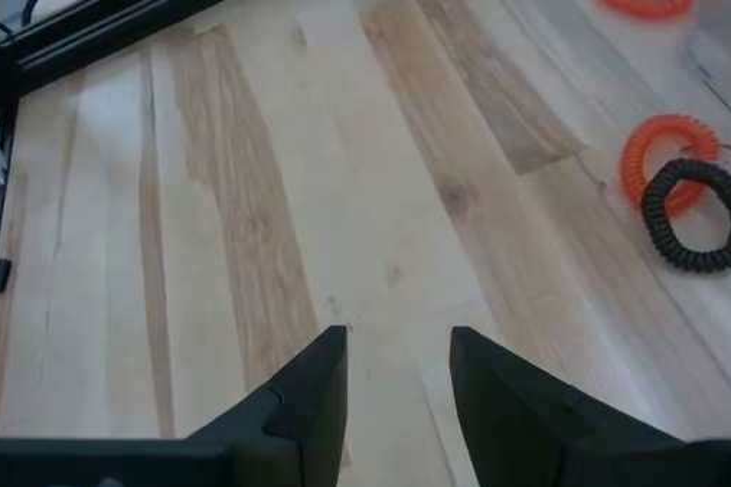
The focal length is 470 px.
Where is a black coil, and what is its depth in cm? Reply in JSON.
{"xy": [701, 172], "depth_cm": 21.4}
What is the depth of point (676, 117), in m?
0.239
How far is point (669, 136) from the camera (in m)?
0.241
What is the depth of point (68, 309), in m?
0.309
